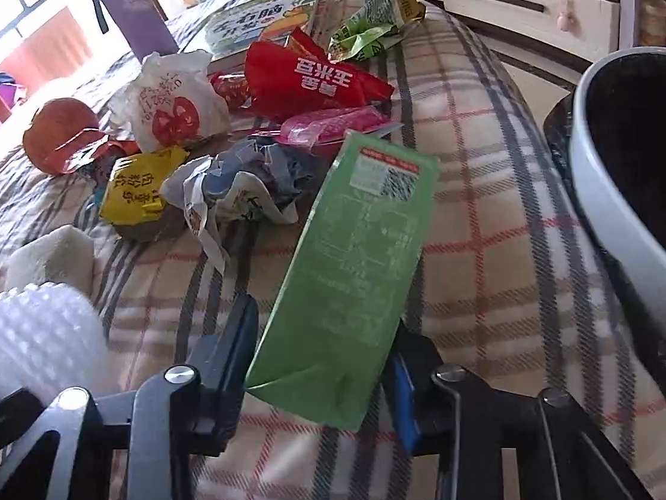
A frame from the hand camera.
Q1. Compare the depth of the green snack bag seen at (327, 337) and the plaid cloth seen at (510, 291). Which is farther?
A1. plaid cloth

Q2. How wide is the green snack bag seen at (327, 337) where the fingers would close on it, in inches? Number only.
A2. 1.3

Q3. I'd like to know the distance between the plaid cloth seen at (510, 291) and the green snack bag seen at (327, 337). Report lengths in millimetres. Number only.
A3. 76

